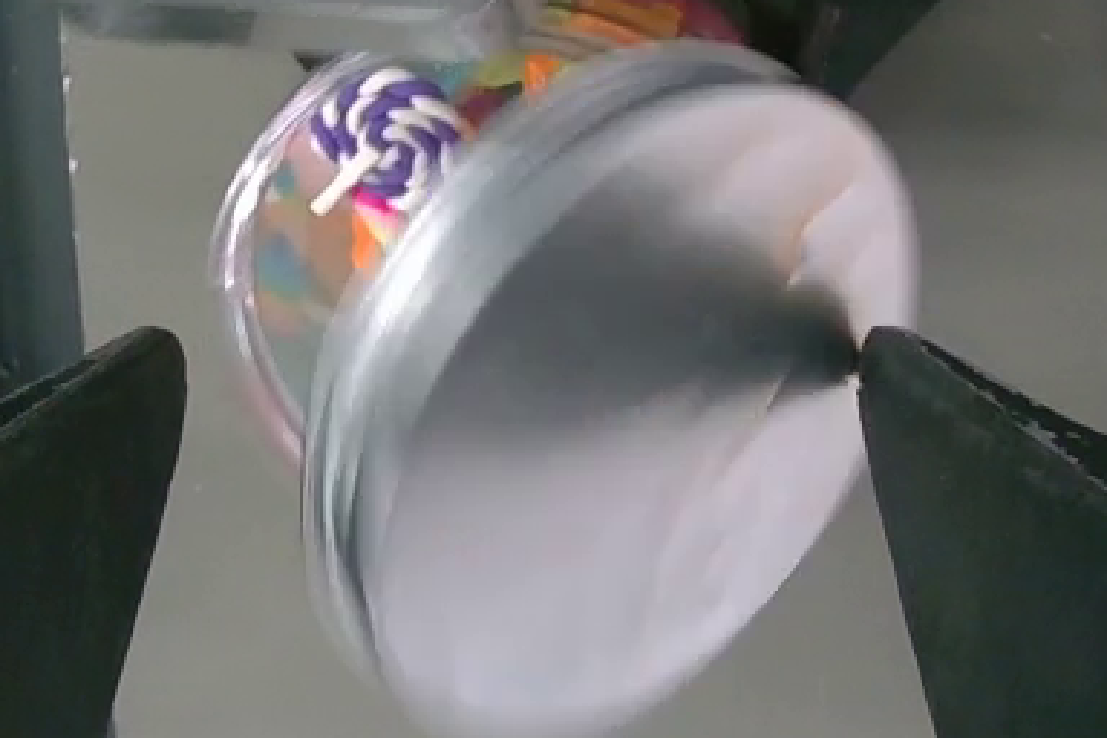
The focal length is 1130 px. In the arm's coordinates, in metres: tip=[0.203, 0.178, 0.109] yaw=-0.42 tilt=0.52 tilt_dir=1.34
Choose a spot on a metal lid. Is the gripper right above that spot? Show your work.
Metal lid: at (583, 445)
Spot straight below the gripper: (519, 361)
Offset right in the picture ≈ 0.010 m
Offset up in the picture ≈ -0.003 m
Picture right, in the arm's axes = (cos(yaw), sin(yaw)) = (cos(-0.42), sin(-0.42)) = (0.913, -0.408)
Picture up, in the arm's axes = (-sin(yaw), cos(yaw)) = (0.408, 0.913)
Move = offset right × picture right + offset up × picture up = 0.010 × (0.913, -0.408) + (-0.003) × (0.408, 0.913) = (0.008, -0.007) m
Goal = tip + move = (0.203, 0.178) + (0.008, -0.007) = (0.211, 0.171) m
Length of the move = √(0.008² + (-0.007)²) = 0.011 m
Lined up (within 0.02 m)? 0.011 < 0.02, so yes
